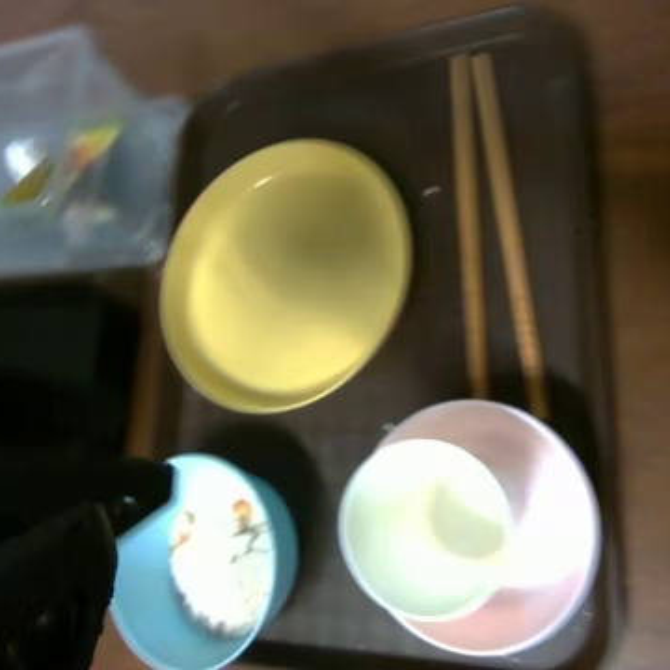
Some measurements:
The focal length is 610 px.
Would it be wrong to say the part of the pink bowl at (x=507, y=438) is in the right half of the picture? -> no
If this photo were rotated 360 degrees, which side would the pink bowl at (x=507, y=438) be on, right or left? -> right
